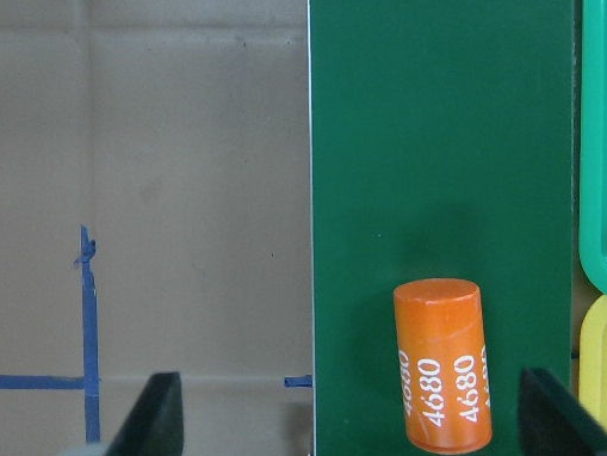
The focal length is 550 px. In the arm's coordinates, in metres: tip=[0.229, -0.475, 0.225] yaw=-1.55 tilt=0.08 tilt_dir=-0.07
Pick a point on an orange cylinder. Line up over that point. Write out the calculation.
Orange cylinder: at (438, 312)
Spot straight below the gripper: (327, 283)
Error right in the image ~ 0.054 m
Error up in the image ~ -0.007 m
Image right, in the arm's axes = (cos(yaw), sin(yaw)) = (cos(-1.55), sin(-1.55)) = (0.021, -1.000)
Image up, in the arm's axes = (-sin(yaw), cos(yaw)) = (1.000, 0.021)
Move = error right * image right + error up * image up = 0.054 * (0.021, -1.000) + (-0.007) * (1.000, 0.021) = (-0.006, -0.054) m
Goal = tip + move = (0.229, -0.475) + (-0.006, -0.054) = (0.223, -0.529) m
Distance to move = sqrt((-0.006)**2 + (-0.054)**2) = 0.054 m
Already lined up (within 0.02 m)? 0.054 >= 0.02, so no
